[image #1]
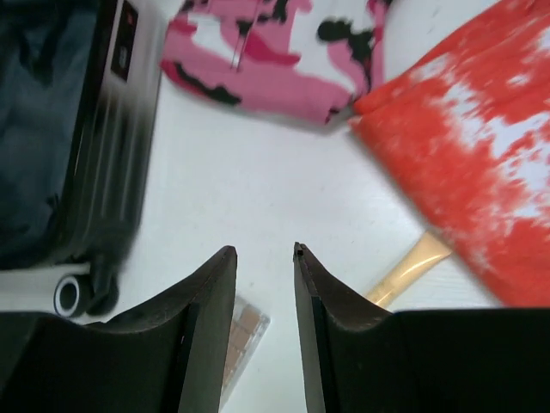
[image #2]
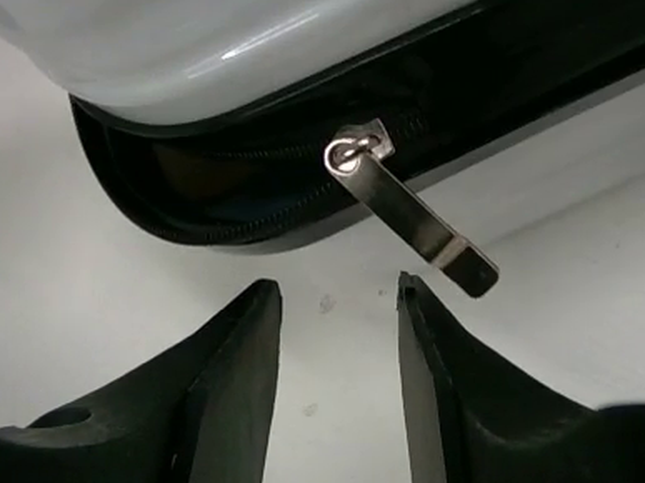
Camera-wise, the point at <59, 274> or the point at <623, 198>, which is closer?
the point at <623, 198>
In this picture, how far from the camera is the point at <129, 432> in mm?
69 millimetres
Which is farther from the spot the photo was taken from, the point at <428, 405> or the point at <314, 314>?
the point at <314, 314>
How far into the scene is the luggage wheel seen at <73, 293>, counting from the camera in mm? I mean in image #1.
401 millimetres
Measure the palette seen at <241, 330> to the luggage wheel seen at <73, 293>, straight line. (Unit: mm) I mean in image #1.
212 millimetres
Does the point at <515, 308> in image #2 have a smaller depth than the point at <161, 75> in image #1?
yes
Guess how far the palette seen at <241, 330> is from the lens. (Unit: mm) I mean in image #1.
356 millimetres
